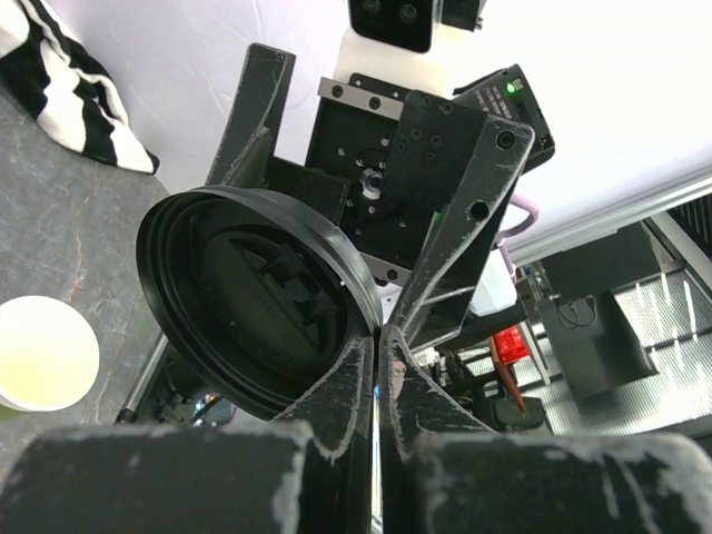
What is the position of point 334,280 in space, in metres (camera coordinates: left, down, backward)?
(0.006, 0.004, -0.145)

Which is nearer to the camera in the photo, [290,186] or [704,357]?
[290,186]

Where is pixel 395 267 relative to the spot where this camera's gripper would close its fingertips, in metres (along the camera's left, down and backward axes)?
(-0.014, -0.019, -0.100)

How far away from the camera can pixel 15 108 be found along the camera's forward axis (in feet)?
1.863

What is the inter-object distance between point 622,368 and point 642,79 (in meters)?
3.890

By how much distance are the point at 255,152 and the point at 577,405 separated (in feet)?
14.634

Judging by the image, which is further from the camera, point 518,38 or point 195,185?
point 195,185

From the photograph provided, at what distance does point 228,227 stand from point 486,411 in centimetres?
378.6

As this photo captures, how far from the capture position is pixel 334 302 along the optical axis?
151 millimetres

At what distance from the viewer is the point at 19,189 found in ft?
1.750

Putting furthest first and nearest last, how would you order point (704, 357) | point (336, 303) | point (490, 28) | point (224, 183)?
1. point (704, 357)
2. point (490, 28)
3. point (224, 183)
4. point (336, 303)

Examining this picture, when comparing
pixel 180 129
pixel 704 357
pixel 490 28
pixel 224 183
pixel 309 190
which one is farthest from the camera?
pixel 704 357

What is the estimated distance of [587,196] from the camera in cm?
79.4

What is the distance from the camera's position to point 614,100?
27.23 inches

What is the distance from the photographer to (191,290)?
0.582 ft

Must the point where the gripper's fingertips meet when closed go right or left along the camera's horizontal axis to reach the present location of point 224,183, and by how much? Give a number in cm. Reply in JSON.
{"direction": "left", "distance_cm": 6.3}

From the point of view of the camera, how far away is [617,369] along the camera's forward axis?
3922 mm

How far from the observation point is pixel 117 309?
0.586 m

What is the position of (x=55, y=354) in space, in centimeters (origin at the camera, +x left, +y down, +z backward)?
(22.9, 6.7, -37.7)

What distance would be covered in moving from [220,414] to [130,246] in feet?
0.819

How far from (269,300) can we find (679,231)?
199.23 inches

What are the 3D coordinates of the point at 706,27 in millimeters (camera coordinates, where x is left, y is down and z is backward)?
(-477, -327, -623)

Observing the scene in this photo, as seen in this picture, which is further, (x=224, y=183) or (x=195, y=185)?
(x=195, y=185)

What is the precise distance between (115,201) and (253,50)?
499 millimetres

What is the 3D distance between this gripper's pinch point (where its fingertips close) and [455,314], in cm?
9.1

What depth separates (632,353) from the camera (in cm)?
391.7

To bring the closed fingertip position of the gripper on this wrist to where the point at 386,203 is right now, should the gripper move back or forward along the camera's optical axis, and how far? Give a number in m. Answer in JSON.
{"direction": "forward", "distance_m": 0.100}
